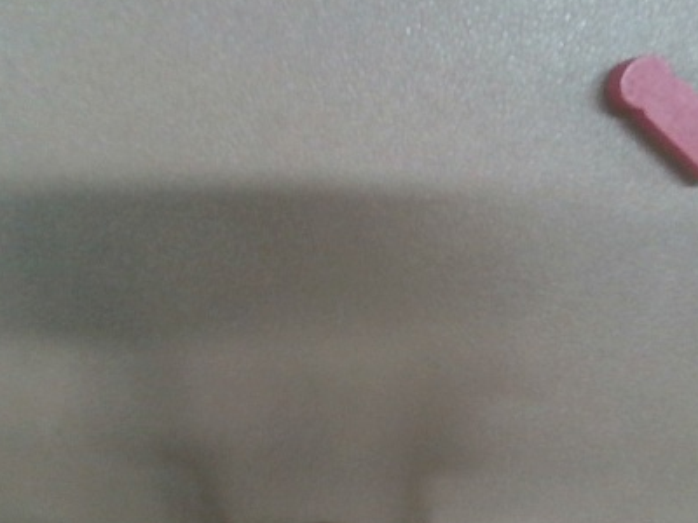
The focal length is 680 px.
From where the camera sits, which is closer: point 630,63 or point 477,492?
point 630,63

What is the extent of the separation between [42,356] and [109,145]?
46mm

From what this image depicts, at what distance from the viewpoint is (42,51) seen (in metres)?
0.129

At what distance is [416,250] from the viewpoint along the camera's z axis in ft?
0.436

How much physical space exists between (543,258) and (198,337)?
0.071 meters

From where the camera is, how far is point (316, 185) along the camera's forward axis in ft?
0.431

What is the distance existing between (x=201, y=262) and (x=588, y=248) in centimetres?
7.6

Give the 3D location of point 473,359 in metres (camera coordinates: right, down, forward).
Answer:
(0.025, 0.020, 0.136)

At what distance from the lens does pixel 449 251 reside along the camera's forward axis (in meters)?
0.133

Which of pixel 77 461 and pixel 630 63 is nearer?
pixel 630 63

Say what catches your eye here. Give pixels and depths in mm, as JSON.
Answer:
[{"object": "pink bar", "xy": [681, 119], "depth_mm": 121}]

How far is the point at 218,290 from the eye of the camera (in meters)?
0.136

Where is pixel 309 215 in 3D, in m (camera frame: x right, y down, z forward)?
(-0.007, -0.009, 0.133)

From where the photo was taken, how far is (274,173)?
131 mm

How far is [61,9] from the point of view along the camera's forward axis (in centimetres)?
12.8

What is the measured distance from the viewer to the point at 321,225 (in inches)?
5.23

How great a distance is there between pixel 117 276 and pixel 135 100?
0.112 ft
